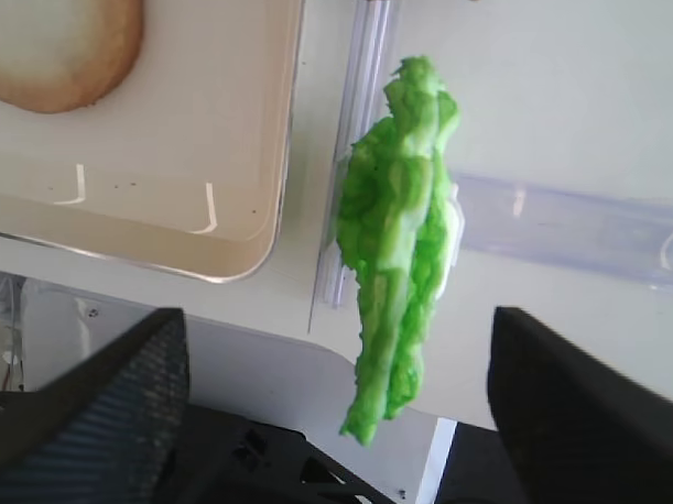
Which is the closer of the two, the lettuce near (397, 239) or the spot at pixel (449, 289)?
lettuce near (397, 239)
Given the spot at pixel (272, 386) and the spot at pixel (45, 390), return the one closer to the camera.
spot at pixel (45, 390)
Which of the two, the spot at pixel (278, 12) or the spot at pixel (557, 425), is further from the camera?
spot at pixel (278, 12)
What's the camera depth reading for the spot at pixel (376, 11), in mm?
214
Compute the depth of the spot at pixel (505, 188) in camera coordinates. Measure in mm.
231
